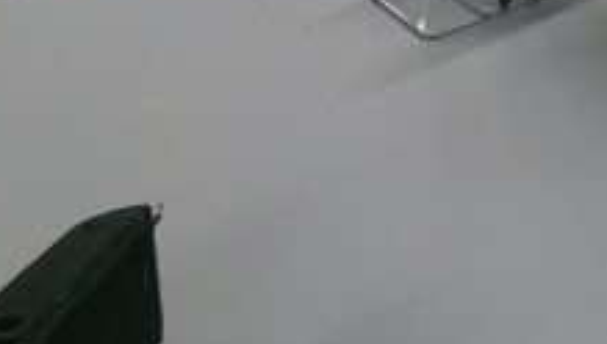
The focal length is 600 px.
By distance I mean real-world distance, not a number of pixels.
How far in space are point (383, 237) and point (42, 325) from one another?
0.584ft

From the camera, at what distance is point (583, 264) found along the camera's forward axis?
0.729 ft

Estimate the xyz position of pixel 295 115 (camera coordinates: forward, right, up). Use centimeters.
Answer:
(28.5, -0.4, 2.6)

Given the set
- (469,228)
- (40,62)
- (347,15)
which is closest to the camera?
(469,228)

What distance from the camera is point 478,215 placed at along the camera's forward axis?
0.240 meters

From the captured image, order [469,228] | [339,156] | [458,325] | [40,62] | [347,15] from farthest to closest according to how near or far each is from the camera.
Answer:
[347,15], [40,62], [339,156], [469,228], [458,325]

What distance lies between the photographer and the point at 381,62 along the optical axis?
31.3cm

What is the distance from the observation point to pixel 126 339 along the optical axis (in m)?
0.085

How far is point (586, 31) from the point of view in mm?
331

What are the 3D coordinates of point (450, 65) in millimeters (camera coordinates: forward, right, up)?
(311, 76, 55)

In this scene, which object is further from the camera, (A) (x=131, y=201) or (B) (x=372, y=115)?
(B) (x=372, y=115)

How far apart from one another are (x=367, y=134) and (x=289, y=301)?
94mm

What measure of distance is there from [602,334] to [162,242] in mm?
164

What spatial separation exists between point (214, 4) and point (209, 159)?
129mm

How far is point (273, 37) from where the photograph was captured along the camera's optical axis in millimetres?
330

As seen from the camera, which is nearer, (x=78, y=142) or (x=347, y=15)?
(x=78, y=142)

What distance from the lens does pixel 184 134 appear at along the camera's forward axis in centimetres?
27.7

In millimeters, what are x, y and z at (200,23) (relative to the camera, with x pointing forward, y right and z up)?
(341, -57, 82)

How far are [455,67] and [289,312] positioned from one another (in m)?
0.165

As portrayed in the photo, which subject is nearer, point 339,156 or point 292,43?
point 339,156

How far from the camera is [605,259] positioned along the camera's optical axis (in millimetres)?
223

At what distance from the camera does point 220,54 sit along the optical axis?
320 millimetres

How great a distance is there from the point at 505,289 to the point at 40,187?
19.2 centimetres
